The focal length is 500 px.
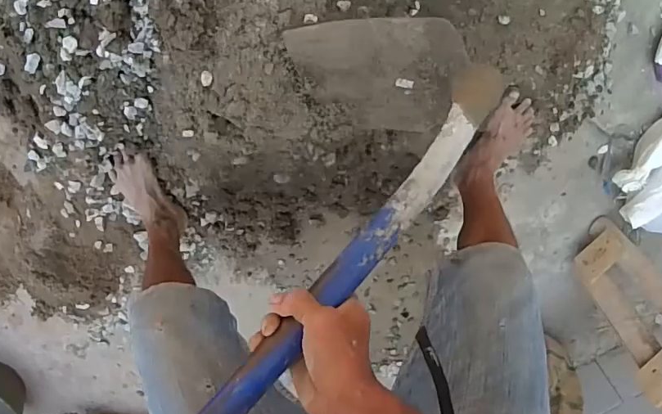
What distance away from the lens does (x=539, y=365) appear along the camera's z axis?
21.74 inches

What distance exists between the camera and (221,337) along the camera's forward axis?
61.9 centimetres

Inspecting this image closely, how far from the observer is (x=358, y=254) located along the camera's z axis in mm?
438

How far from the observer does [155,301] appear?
0.624 m

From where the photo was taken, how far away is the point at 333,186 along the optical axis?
980mm

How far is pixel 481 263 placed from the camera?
65.3 centimetres

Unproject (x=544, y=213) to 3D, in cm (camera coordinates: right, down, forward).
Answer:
(51.3, 1.7, 113.7)

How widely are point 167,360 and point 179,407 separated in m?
0.057

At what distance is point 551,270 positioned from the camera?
1213 millimetres

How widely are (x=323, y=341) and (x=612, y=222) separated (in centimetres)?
105.1

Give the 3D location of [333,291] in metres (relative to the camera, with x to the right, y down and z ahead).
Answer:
(0.002, 0.072, 0.426)

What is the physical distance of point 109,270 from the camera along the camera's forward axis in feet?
3.448

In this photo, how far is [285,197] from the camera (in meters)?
0.986

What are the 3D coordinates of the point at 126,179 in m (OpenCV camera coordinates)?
(-0.404, -0.051, 0.933)
